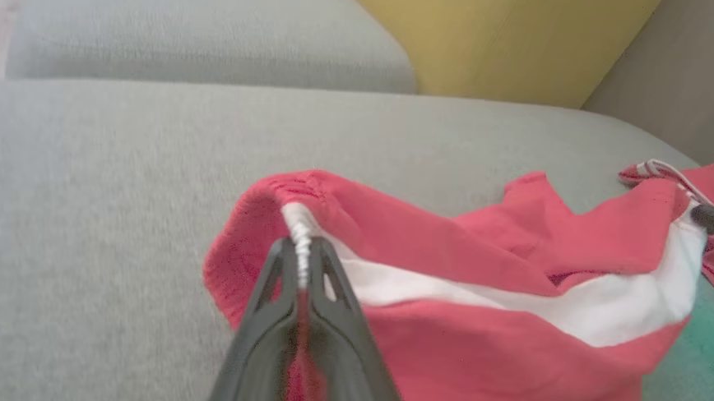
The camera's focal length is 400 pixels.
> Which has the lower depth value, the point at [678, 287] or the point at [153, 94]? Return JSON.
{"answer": "point at [678, 287]"}
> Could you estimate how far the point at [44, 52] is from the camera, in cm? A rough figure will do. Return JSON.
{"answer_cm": 40}
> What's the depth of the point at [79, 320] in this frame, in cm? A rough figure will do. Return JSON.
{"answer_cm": 15}
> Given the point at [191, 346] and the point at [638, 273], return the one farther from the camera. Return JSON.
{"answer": "point at [638, 273]"}
